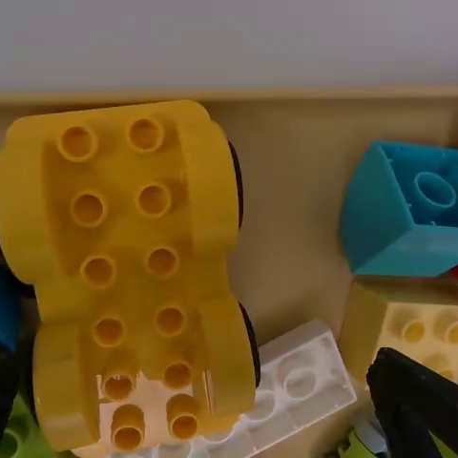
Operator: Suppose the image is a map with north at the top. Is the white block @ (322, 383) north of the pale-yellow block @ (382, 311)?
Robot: No.
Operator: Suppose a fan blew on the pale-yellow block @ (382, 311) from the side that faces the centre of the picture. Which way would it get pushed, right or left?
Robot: Right.
